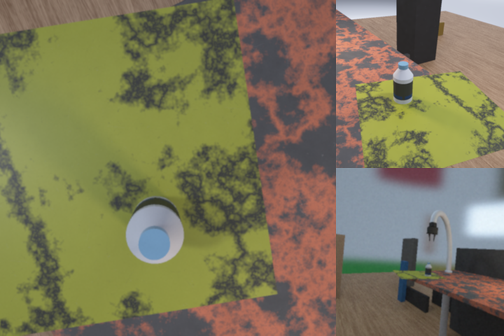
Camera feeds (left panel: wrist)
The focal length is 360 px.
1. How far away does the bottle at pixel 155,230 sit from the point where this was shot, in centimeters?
Looks like 33.6 cm.
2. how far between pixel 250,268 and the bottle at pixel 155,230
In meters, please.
Estimated: 0.193 m.
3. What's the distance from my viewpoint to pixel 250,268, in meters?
Its depth is about 0.468 m.
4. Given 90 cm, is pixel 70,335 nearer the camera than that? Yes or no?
yes
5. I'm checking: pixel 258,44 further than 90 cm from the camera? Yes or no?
no
